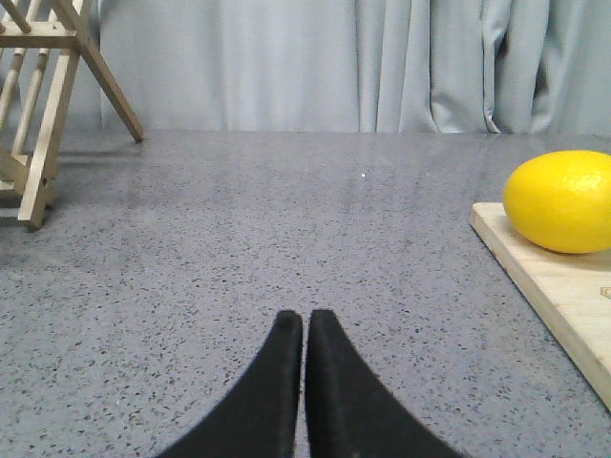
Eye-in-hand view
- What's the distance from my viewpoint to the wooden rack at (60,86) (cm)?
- approximately 41.5 centimetres
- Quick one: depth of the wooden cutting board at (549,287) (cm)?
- approximately 27.1 centimetres
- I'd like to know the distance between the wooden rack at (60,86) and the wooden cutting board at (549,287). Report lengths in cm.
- approximately 41.0 centimetres
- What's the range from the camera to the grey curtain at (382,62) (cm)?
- approximately 66.3 centimetres
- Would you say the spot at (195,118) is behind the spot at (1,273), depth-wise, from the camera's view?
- yes
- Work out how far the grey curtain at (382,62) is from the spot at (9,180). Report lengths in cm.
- approximately 48.7 centimetres
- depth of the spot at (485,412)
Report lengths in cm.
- approximately 21.0 centimetres
